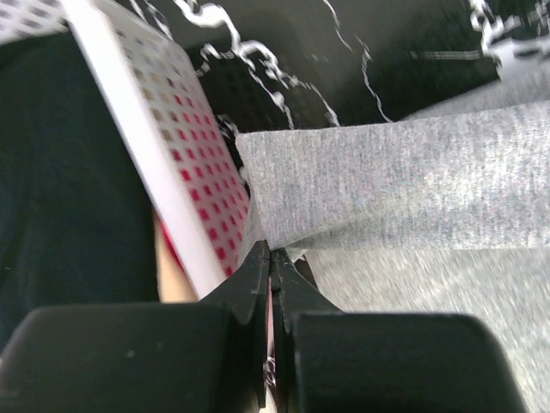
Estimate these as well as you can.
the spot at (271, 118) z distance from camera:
8.4 in
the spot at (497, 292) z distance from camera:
7.1 in
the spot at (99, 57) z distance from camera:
5.3 in
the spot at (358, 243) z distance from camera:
5.3 in
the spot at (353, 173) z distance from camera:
5.0 in
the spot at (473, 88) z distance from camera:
6.3 in
